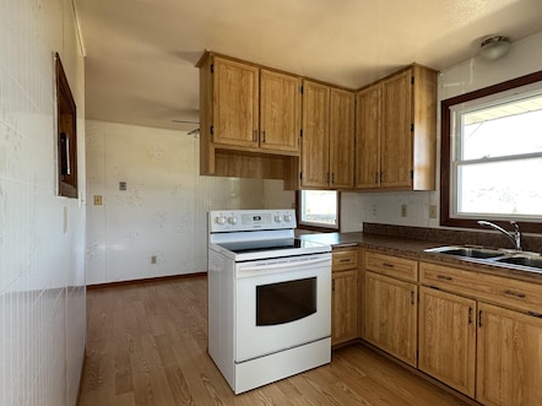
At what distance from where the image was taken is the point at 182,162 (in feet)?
17.0

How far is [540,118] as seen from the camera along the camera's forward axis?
198cm

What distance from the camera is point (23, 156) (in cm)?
91

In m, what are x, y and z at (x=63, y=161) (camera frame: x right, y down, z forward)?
(-0.97, -0.20, 1.67)

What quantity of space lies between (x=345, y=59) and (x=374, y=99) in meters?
0.61

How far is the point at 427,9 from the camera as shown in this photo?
1.79 metres

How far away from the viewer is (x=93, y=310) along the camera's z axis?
381 centimetres

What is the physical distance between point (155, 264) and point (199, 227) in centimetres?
83

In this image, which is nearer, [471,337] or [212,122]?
[471,337]

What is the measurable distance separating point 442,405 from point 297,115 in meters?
2.41

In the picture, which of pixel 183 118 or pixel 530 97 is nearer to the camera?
pixel 530 97

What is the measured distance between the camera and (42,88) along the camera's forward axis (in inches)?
46.1

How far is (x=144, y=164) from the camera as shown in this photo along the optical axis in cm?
496

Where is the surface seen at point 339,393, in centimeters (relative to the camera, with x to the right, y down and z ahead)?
(46, 125, 201)

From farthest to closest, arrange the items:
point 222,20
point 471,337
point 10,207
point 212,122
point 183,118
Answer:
point 183,118 > point 212,122 > point 222,20 > point 471,337 > point 10,207

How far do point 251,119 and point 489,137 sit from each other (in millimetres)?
1894

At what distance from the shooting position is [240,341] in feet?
6.90

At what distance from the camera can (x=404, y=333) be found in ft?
7.19

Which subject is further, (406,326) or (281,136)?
(281,136)

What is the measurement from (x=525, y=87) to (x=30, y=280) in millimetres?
2857

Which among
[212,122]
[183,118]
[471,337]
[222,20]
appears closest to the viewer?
[471,337]

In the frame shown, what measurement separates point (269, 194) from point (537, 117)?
12.9 feet

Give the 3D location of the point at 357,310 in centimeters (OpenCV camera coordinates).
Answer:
(77, 94, 263)
